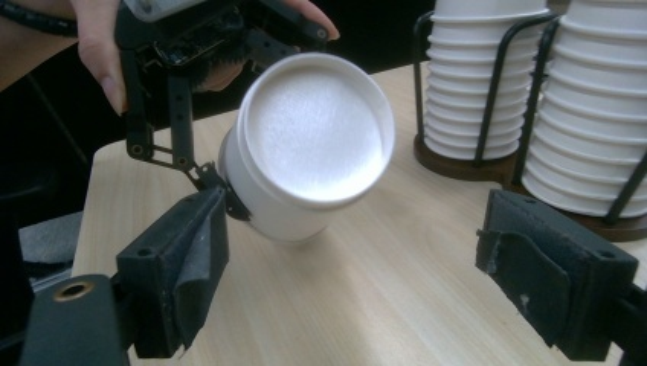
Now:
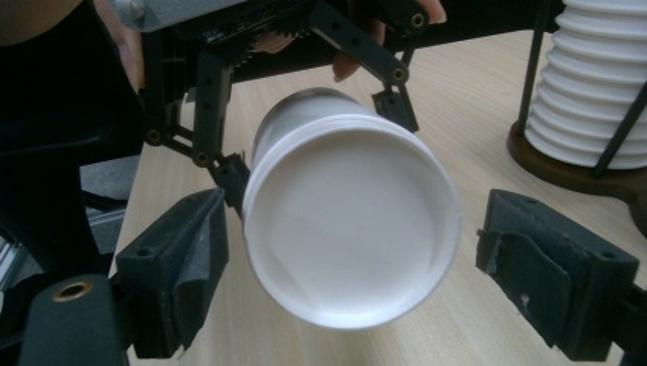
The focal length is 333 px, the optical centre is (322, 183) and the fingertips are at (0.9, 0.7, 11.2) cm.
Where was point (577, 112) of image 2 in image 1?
[454, 118]
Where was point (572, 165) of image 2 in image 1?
[459, 160]
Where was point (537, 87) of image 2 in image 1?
[426, 104]
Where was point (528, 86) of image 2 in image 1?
[419, 106]
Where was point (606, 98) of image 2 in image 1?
[469, 106]
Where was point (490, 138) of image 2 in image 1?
[401, 148]
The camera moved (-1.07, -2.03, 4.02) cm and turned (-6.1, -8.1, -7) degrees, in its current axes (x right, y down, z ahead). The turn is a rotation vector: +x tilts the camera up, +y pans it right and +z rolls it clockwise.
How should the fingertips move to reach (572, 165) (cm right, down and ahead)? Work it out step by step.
Match in image 1: (459, 160)
Lens distortion: small
With the camera's turn undone = (459, 160) rotated by (6.1, 8.1, 7) degrees = (524, 142)
Disparity in x = 524 - 572 = -48 px
Pixels from centre = 524 - 322 = 202 px
Depth = (focal length · move right - pixels from centre · move ahead) / disparity = (333 · (-1.07) - 202 · 4.02) / (-48) = (-356.31 - 812.04) / (-48) = -1168.35 / (-48) = 24.3 cm
Right of the camera ≈ 18.4 cm
Down from the camera ≈ -1.3 cm
From the fingertips = (right, down, depth) - fingertips = (18.4, -1.3, 24.3) - (0.9, 0.7, 11.2) = (17.5, -2.0, 13.1) cm
Between the fingers? no
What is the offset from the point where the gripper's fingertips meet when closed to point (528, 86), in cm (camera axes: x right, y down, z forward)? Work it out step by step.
Match in image 1: (419, 106)
Lens distortion: small
With the camera's turn undone = (419, 106) rotated by (6.1, 8.1, 7) degrees = (488, 79)
Disparity in x = 488 - 528 = -40 px
Pixels from centre = 488 - 322 = 166 px
Depth = (focal length · move right - pixels from centre · move ahead) / disparity = (333 · (-1.07) - 166 · 4.02) / (-40) = (-356.31 - 667.32) / (-40) = -1023.63 / (-40) = 25.6 cm
Right of the camera = (x - centre x) · depth / focal length = (528 - 322) · 25.6 / 333 = 15.8 cm
Down from the camera = (y - centre y) · depth / focal length = (86 - 183) · 25.6 / 333 = -7.5 cm
From the fingertips = (right, down, depth) - fingertips = (15.8, -7.5, 25.6) - (0.9, 0.7, 11.2) = (14.9, -8.2, 14.4) cm
Between the fingers? no
